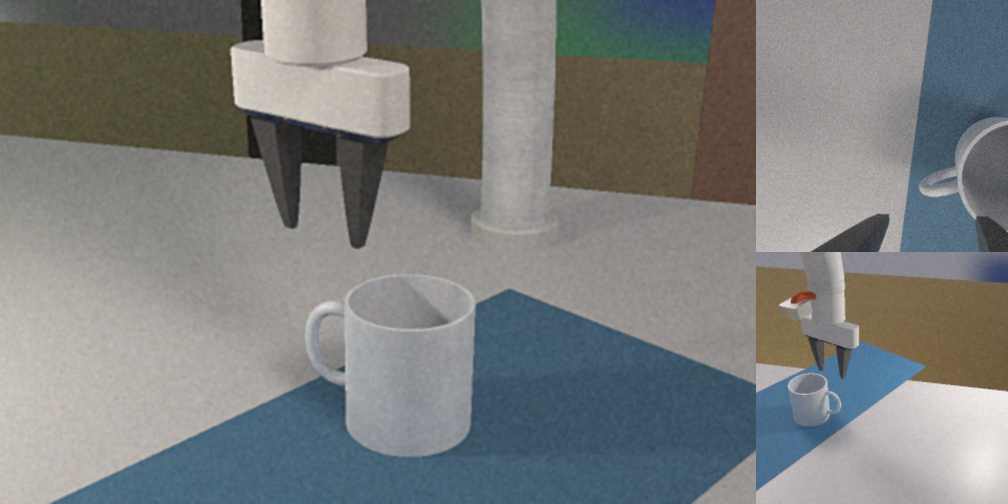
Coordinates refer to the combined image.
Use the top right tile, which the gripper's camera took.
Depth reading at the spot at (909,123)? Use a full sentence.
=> The depth at the spot at (909,123) is 0.292 meters.
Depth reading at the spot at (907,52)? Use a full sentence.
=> The depth at the spot at (907,52) is 0.289 meters.
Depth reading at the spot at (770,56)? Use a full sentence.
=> The depth at the spot at (770,56) is 0.328 meters.
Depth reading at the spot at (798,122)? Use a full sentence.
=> The depth at the spot at (798,122) is 0.325 meters.
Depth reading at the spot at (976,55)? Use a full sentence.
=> The depth at the spot at (976,55) is 0.269 meters.
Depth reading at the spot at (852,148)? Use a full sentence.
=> The depth at the spot at (852,148) is 0.311 meters.
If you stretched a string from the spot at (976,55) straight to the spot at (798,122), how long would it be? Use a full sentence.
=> Taking depth into account, the spot at (976,55) and the spot at (798,122) are 0.211 meters apart.
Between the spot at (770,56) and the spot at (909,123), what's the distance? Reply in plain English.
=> Straight-line distance, the spot at (770,56) to the spot at (909,123): 0.168 meters.
